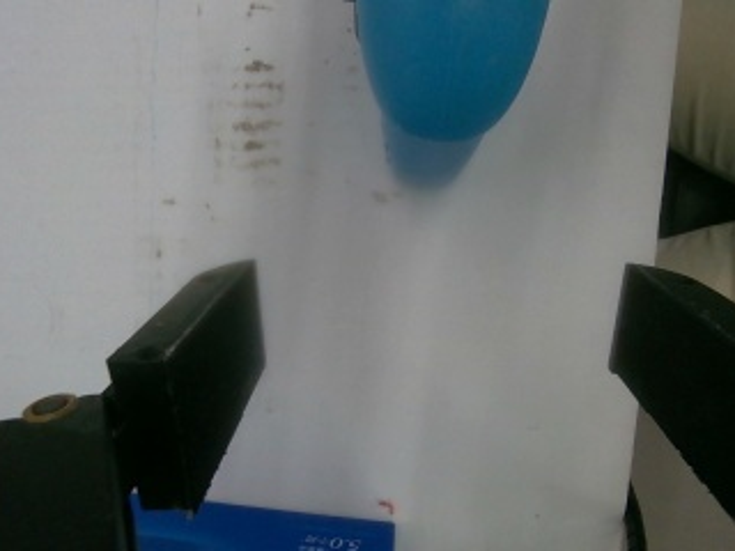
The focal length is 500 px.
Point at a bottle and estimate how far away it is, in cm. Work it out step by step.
Pixel: (453, 70)
Opposite edges: (368, 70), (527, 70)
Apparent size = 527 - 368 = 159 px
Real size ~ 4.4 cm
Distance from the camera = focal length * real size / apparent size = 500 * 4.4 / 159 = 13.8 cm
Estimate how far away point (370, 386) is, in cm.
29.7
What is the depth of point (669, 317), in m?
0.09
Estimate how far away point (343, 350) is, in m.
0.30
